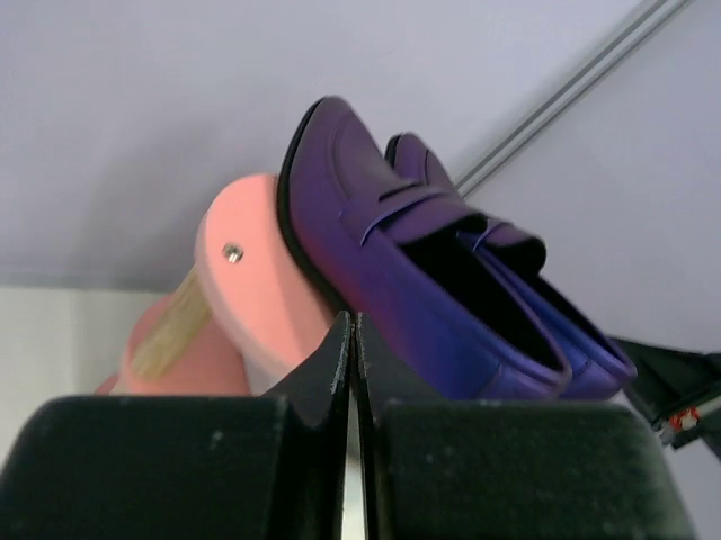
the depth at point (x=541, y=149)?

65.9cm

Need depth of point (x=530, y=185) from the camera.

67.0cm

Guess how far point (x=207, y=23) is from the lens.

37.4cm

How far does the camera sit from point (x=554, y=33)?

53.4cm

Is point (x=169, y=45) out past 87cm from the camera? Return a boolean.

false

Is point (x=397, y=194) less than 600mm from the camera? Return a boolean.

true

